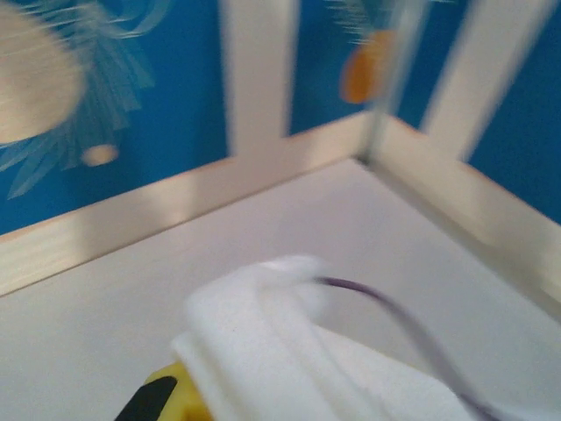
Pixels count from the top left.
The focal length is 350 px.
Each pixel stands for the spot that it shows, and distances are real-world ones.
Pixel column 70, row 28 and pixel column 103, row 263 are 40.2 centimetres apart.
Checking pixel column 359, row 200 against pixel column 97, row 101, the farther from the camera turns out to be pixel column 359, row 200.
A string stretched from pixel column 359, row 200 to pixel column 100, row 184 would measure 53.7 centimetres.
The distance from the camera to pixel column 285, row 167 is 80.0 centimetres.
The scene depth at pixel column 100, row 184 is 56.0 centimetres.
